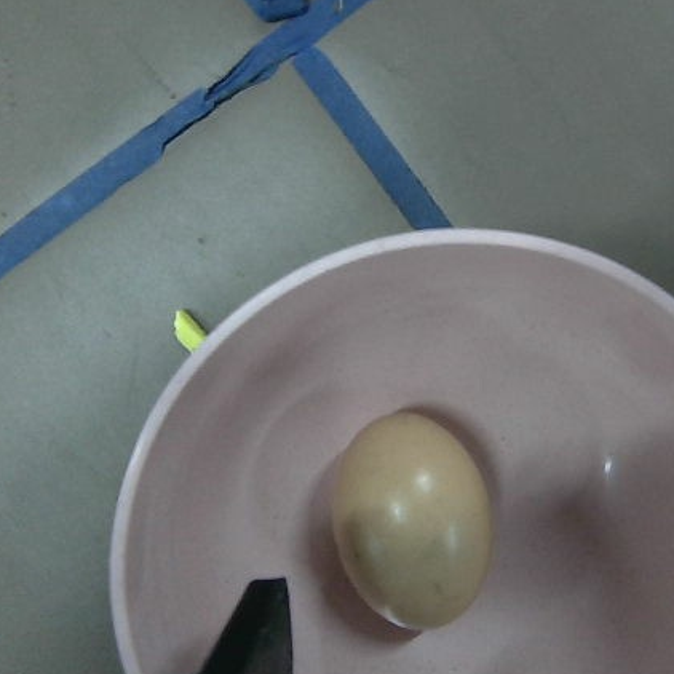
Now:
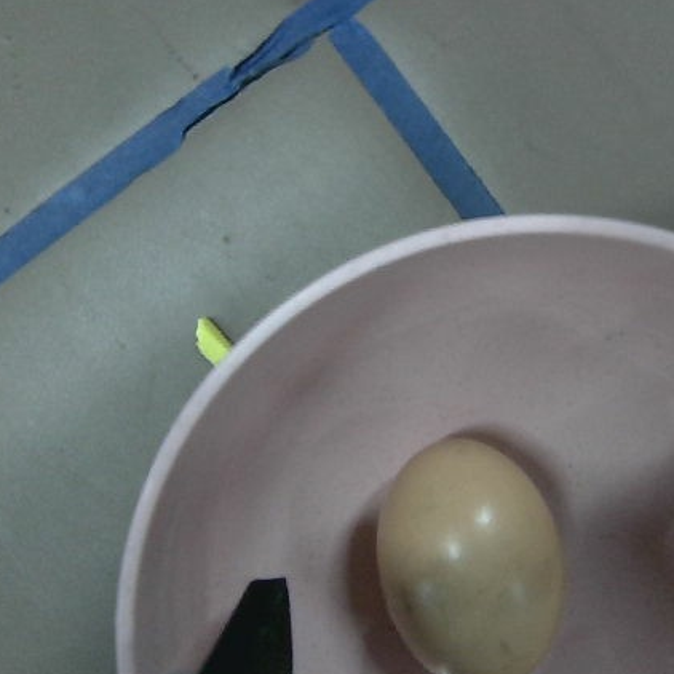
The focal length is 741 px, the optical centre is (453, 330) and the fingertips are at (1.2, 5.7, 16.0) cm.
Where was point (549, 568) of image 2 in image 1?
[479, 523]
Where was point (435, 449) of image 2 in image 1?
[381, 421]
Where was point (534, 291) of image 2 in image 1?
[467, 290]
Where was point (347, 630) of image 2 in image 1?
[307, 582]
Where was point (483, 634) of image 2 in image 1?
[422, 580]
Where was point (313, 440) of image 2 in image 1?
[277, 415]
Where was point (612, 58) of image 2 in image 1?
[540, 84]
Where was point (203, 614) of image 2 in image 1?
[183, 564]
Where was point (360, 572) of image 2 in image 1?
[318, 530]
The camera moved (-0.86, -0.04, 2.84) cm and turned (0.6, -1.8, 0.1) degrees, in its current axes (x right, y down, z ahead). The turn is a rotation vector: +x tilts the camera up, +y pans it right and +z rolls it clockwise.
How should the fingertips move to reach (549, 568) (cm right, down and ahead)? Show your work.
Match in image 1: (479, 523)
Lens distortion: small
Without the rotation = (479, 523) rotated by (-0.6, 1.8, -0.1) degrees = (503, 532)
Shift in x = 503 - 549 = -46 px
Pixels from centre = 503 - 453 = 50 px
Depth = (focal length * move right - pixels from centre * move ahead) / shift = (741 * (-0.86) - 50 * 2.84) / (-46) = (-637.26 - 142) / (-46) = -779.26 / (-46) = 16.9 cm
Right of the camera = (x - centre x) * depth / focal length = (549 - 453) * 16.9 / 741 = 2.2 cm
Down from the camera = (y - centre y) * depth / focal length = (568 - 330) * 16.9 / 741 = 5.4 cm
Offset = (right, down, depth) - fingertips = (2.2, 5.4, 16.9) - (1.2, 5.7, 16.0) = (1.0, -0.3, 0.9) cm
Between the fingers? maybe
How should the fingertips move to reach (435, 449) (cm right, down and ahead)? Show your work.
Match in image 1: (381, 421)
Lens distortion: small
Without the rotation = (381, 421) rotated by (-0.6, 1.8, -0.1) degrees = (405, 429)
Shift in x = 405 - 435 = -30 px
Pixels from centre = 405 - 453 = -48 px
Depth = (focal length * move right - pixels from centre * move ahead) / shift = (741 * (-0.86) - (-48) * 2.84) / (-30) = (-637.26 - (-136.32)) / (-30) = -500.94 / (-30) = 16.7 cm
Right of the camera = (x - centre x) * depth / focal length = (435 - 453) * 16.7 / 741 = -0.4 cm
Down from the camera = (y - centre y) * depth / focal length = (449 - 330) * 16.7 / 741 = 2.7 cm
Offset = (right, down, depth) - fingertips = (-0.4, 2.7, 16.7) - (1.2, 5.7, 16.0) = (-1.6, -3.0, 0.7) cm
Between the fingers? no
